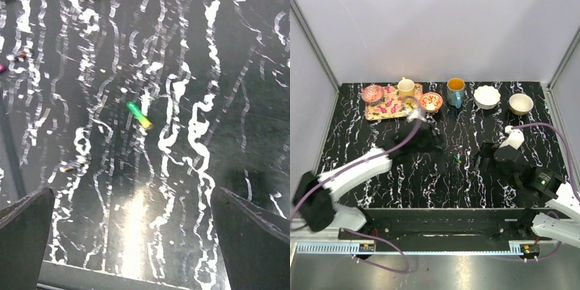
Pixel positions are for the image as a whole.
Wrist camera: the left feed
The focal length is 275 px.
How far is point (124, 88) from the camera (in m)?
0.393
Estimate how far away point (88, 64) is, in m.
0.420
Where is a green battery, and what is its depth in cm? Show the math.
Location: (138, 115)
Endpoints: (128, 102), (150, 129)
Size in the image = sqrt((150 - 128)^2 + (129 - 102)^2) = 35 px
Actual size ≈ 4.9 cm
Distance = focal length * actual size / size in the image = 275 * 4.9 / 35 = 38.5 cm
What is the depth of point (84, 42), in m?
0.427
